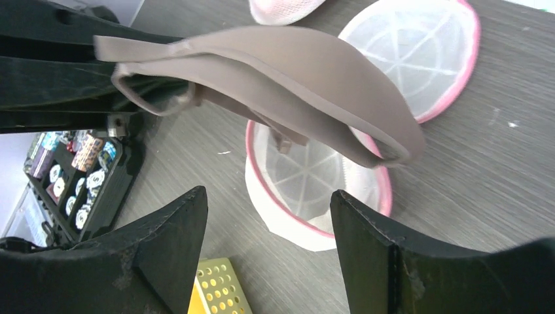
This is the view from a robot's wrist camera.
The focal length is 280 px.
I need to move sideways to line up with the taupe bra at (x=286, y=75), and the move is 0.8 cm to the right.
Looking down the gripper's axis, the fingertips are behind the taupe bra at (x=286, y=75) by 2.2 cm.
